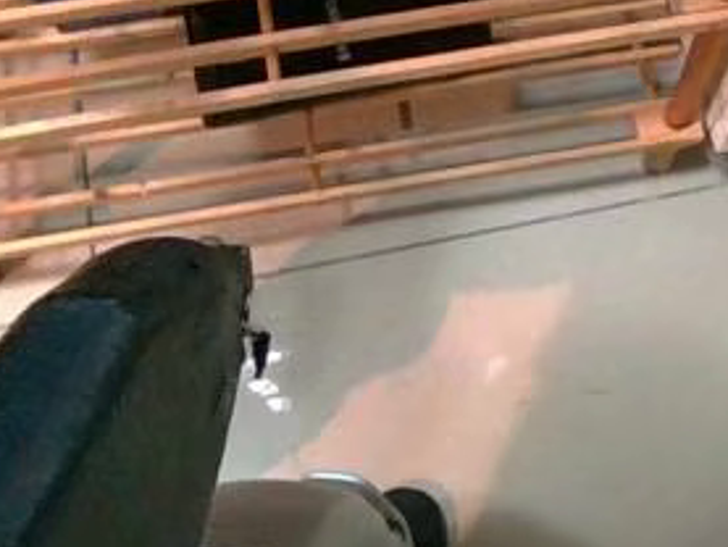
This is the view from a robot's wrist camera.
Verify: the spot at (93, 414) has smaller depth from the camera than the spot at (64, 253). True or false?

True.

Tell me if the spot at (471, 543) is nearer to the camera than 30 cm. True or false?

False.

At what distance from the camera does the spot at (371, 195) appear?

83.8 cm.

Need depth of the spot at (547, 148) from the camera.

84.2 cm.

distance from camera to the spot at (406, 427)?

79.6 cm.

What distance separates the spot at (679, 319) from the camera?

79.2 cm.

